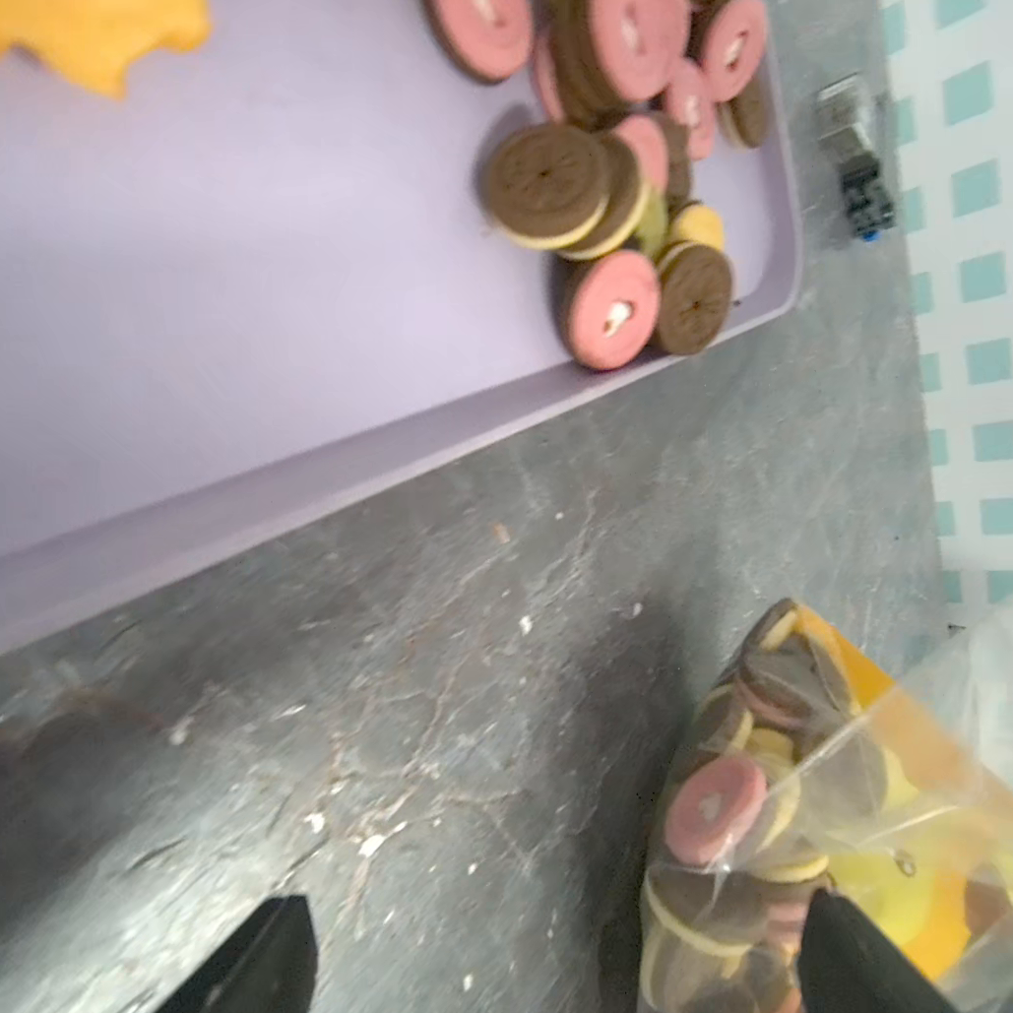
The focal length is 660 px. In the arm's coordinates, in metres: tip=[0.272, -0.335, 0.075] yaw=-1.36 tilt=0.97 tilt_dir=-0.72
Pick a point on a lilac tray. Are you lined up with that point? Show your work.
Lilac tray: pixel (20, 339)
Spot straight below the gripper: (326, 837)
Gap right in the picture ≈ -0.052 m
Gap up in the picture ≈ 0.082 m
Picture right, in the arm's axes = (cos(yaw), sin(yaw)) = (cos(-1.36), sin(-1.36)) = (0.209, -0.978)
Picture up, in the arm's axes = (-sin(yaw), cos(yaw)) = (0.978, 0.209)
Move = gap right × picture right + gap up × picture up = -0.052 × (0.209, -0.978) + 0.082 × (0.978, 0.209) = (0.069, 0.068) m
Target = tip + move = (0.272, -0.335) + (0.069, 0.068) = (0.341, -0.267) m
Length of the move = √(0.069² + 0.068²) = 0.097 m
Lined up (within 0.02 m)? 0.097 ≥ 0.02, so no
